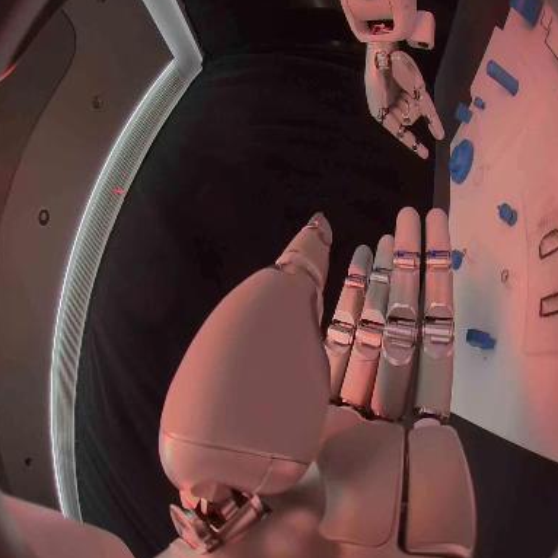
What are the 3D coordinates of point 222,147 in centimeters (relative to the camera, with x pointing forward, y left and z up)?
(79.6, 25.8, 46.3)

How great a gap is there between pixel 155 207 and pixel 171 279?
376 mm

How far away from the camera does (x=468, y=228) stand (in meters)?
0.181

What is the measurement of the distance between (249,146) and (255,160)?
81 mm

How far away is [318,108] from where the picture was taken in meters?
0.694

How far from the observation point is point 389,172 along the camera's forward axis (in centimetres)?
55.3

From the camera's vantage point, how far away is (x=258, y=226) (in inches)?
25.42

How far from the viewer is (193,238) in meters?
0.732

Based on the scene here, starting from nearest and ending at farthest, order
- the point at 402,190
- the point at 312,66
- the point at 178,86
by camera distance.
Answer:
the point at 402,190, the point at 312,66, the point at 178,86

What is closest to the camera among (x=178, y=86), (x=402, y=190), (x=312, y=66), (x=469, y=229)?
(x=469, y=229)

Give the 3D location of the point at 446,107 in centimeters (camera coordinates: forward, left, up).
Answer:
(28.6, -37.5, 32.8)

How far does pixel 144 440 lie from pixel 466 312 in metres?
1.058

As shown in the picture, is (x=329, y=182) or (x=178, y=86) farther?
(x=178, y=86)

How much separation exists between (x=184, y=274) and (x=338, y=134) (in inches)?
27.94

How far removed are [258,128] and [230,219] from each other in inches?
13.93

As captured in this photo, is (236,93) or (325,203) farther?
(236,93)

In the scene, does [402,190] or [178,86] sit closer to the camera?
[402,190]

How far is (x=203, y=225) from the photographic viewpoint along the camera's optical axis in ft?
2.383

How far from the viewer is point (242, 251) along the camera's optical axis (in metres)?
0.645

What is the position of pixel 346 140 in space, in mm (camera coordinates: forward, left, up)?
(627, -233, 405)

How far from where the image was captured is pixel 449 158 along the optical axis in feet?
0.861

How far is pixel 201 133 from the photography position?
88.3cm
